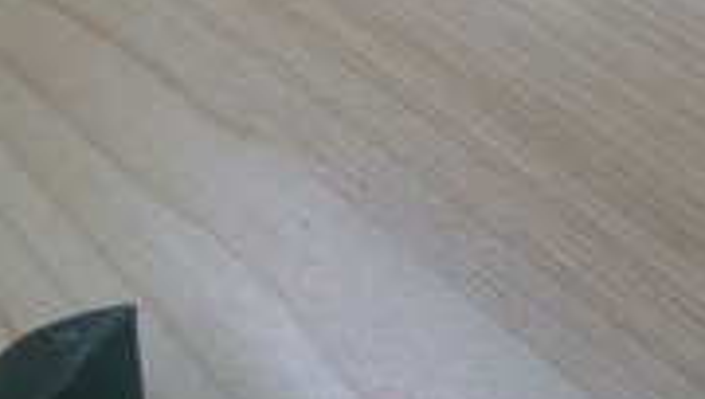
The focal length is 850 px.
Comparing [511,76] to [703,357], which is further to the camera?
[511,76]

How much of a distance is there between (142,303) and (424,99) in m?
0.051

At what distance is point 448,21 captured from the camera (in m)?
0.141

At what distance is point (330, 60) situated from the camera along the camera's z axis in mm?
137

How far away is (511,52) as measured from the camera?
0.136 metres

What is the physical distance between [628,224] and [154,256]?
2.57 inches

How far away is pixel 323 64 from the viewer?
137mm

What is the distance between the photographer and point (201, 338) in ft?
0.362

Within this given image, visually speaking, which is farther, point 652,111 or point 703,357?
point 652,111

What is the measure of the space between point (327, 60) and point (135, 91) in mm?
30

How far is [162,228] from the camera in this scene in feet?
0.396

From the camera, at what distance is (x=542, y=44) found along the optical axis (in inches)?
5.38

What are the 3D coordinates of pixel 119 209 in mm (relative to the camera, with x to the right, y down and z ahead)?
(-32, 2, 123)

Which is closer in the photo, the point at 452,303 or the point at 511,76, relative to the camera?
the point at 452,303

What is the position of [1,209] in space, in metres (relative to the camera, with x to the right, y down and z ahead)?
(-0.049, 0.002, 0.125)

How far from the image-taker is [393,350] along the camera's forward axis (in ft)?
0.353

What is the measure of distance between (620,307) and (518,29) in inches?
2.03

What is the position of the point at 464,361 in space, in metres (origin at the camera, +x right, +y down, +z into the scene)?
(0.014, 0.021, 0.106)

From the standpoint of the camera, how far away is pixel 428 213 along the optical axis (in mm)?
119
